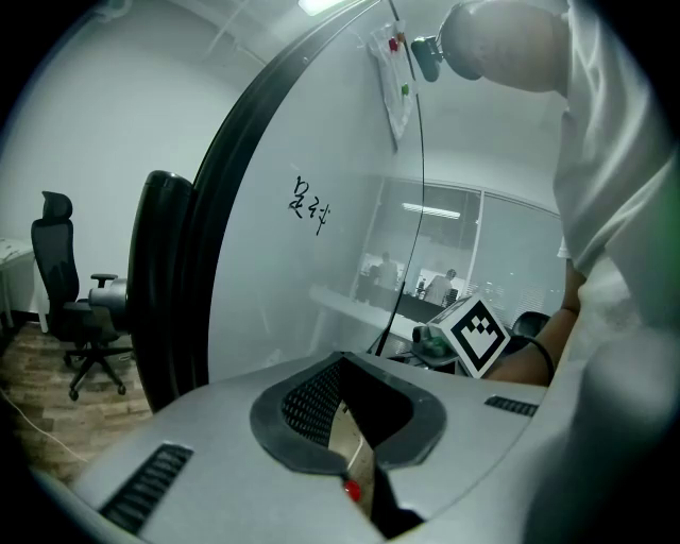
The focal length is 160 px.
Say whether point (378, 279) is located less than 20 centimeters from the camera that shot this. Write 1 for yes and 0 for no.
0
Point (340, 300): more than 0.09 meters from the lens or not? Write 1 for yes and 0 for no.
1
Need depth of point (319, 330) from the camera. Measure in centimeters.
19 centimeters
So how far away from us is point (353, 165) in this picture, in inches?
6 inches
